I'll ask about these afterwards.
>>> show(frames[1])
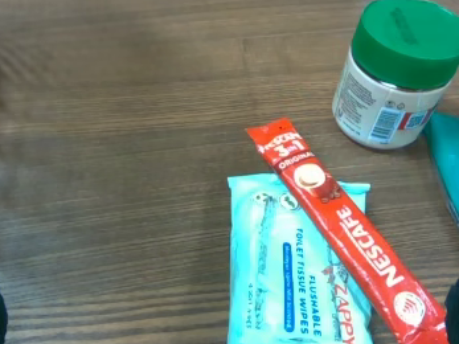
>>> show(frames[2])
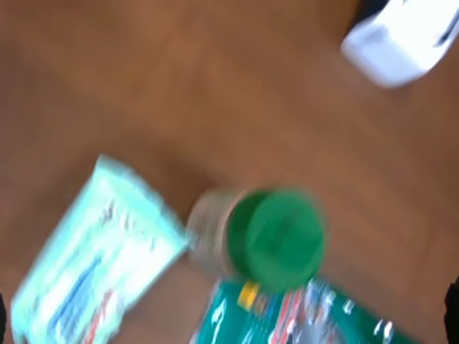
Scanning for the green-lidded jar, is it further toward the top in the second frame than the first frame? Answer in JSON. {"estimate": "no"}
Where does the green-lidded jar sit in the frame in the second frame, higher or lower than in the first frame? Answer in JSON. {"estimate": "lower"}
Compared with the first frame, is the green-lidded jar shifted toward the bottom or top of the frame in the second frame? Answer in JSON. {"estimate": "bottom"}
